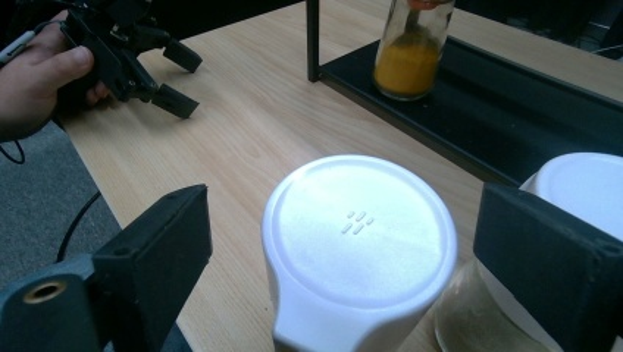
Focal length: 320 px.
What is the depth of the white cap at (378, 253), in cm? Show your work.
Real size ~ 5.5 cm
Edge pixels: (265, 253), (456, 253)
Apparent size = 456 - 265 = 191 px
Distance = focal length * real size / apparent size = 320 * 5.5 / 191 = 9.2 cm
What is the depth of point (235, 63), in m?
0.414
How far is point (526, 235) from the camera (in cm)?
7.7
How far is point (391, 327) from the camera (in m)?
0.083
